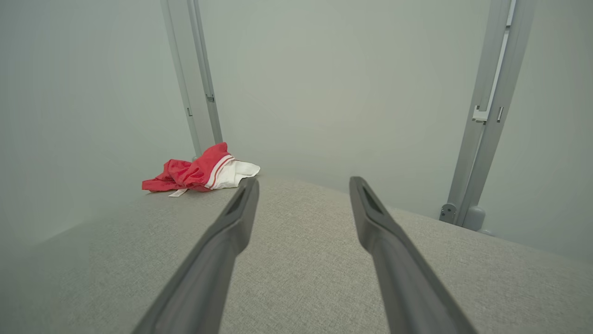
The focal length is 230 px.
Give the depth of the point at (348, 285) relative to the camera. Measure in inches. Reply in plain English. 9.4 in or so.
From the camera, how far is the pale wall @ (324, 70), in inches? Reply in plain English. Maybe 25.8 in.
Where along the depth axis is the point at (206, 16), counting from the camera, in inches? Reply in plain English. It's 33.1 in away.
How far from the point at (206, 16) is the pale wall @ (324, 70), in inches? Reply in plain English. Close to 21.2 in.
So how much further back is the point at (216, 148) than the point at (97, 308), then, in inches? Reply in plain English. Approximately 12.1 in.
Depth to the point at (481, 75), please. Measure in inches. Reply in plain English. I'd say 18.3 in.
